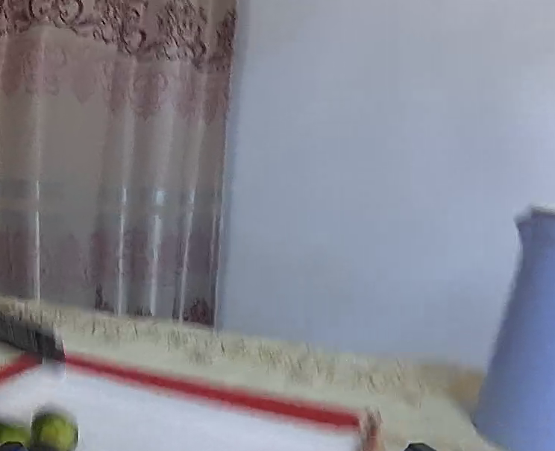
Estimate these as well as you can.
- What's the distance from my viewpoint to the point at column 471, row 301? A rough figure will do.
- It's about 1141 millimeters away.
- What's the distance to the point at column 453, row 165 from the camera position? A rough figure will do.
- Its depth is about 1158 millimeters.
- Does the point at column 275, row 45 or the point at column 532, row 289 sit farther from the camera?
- The point at column 275, row 45 is farther.
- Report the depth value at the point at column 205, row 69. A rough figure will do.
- The point at column 205, row 69 sits about 1466 millimeters away.
